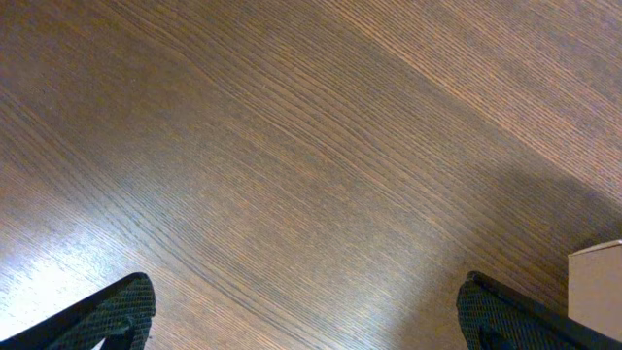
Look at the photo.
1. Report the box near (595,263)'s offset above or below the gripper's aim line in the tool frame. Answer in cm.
Down by 9.6cm
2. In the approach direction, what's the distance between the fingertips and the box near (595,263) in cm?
11.8cm
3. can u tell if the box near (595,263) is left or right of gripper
Right
